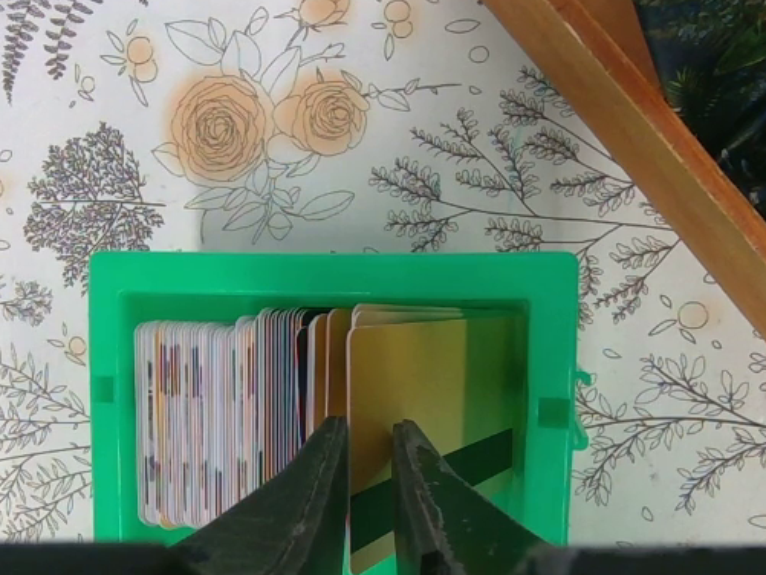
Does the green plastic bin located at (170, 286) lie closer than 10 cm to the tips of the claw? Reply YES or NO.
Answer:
YES
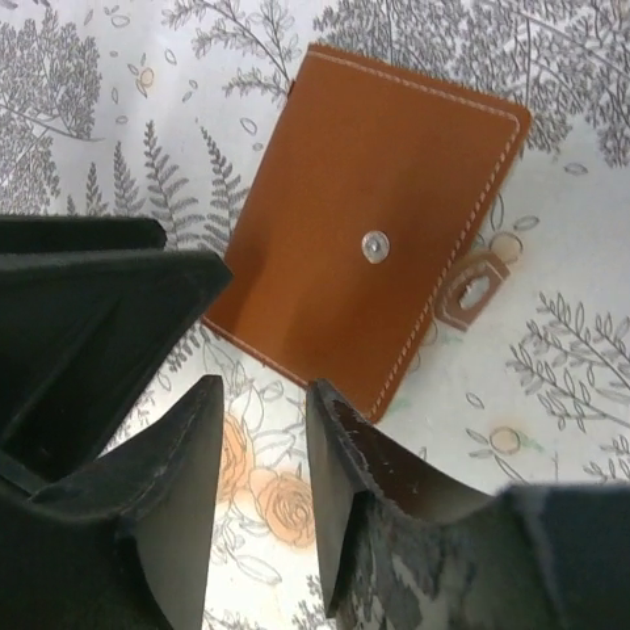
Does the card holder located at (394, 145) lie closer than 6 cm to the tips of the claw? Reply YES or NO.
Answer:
NO
